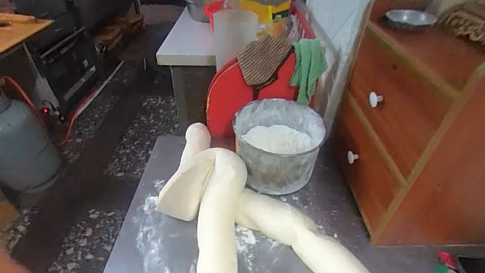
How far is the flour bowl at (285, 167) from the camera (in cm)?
65.6
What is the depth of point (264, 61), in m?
0.623
